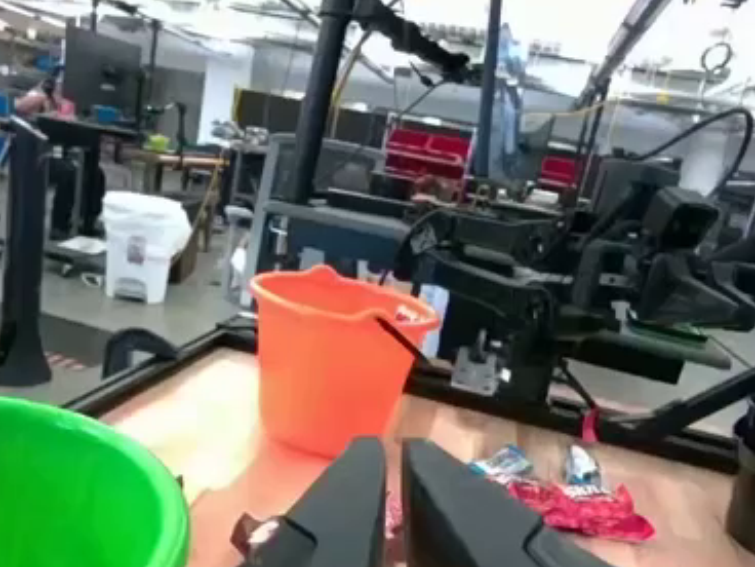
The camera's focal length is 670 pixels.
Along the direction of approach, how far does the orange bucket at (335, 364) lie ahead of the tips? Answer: 400 mm
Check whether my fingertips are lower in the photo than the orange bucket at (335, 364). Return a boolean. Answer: true
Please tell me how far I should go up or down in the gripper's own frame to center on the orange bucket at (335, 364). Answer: 137 mm down
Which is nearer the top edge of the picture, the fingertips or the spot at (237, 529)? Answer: the fingertips
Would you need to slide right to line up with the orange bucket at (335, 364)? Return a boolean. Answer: false
